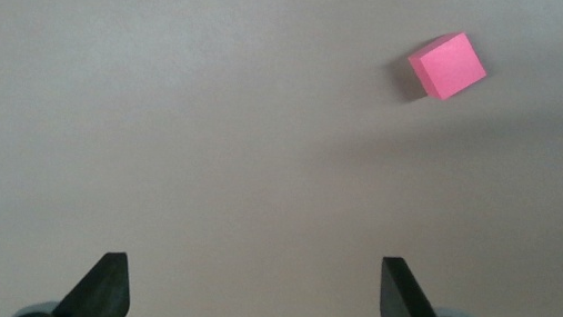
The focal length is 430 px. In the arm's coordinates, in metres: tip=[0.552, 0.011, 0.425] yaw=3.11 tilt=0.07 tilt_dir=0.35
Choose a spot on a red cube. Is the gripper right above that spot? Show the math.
Red cube: pixel (448, 66)
Spot straight below the gripper: (296, 127)
Gap right in the image ≈ 0.183 m
Gap up in the image ≈ 0.079 m
Image right, in the arm's axes = (cos(yaw), sin(yaw)) = (cos(3.11), sin(3.11)) = (-1.000, 0.032)
Image up, in the arm's axes = (-sin(yaw), cos(yaw)) = (-0.032, -1.000)
Move = gap right × image right + gap up × image up = 0.183 × (-1.000, 0.032) + 0.079 × (-0.032, -1.000) = (-0.186, -0.073) m
Goal = tip + move = (0.552, 0.011) + (-0.186, -0.073) = (0.366, -0.062) m
Distance to move = √((-0.186)² + (-0.073)²) = 0.200 m
Lined up (within 0.02 m)? 0.200 ≥ 0.02, so no
